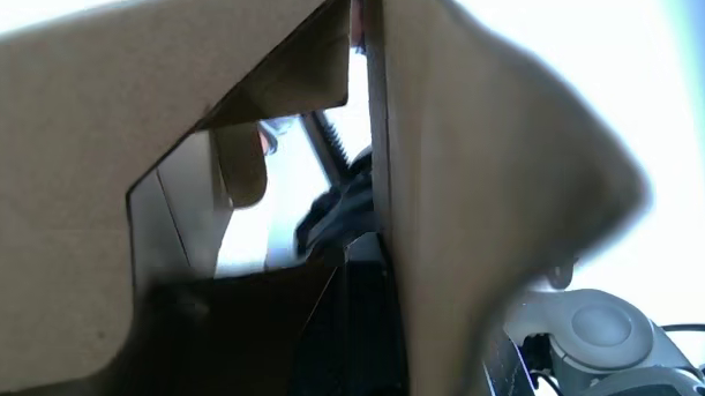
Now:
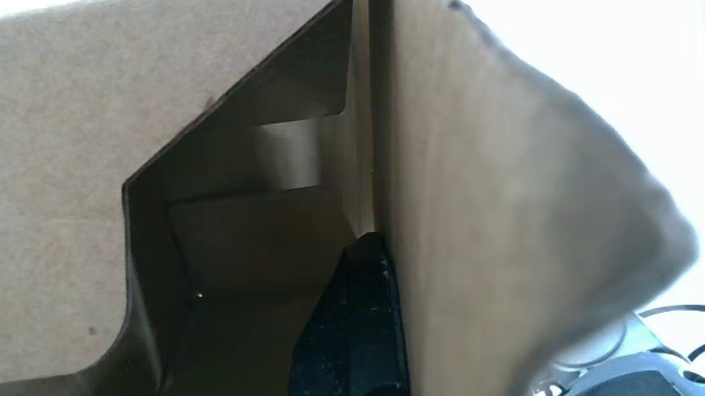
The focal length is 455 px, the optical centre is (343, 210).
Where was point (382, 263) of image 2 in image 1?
on the gripper
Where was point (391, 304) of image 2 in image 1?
on the gripper
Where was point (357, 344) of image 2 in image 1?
on the gripper
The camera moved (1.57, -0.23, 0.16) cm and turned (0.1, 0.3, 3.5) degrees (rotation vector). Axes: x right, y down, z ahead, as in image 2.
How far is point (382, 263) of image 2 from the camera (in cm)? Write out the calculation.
Same point in image 1: it moves with the camera, so can't triangulate
Estimated depth ~ 7.8 cm
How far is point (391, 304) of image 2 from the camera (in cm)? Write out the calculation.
Same point in image 1: it moves with the camera, so can't triangulate
Estimated depth ~ 6.9 cm
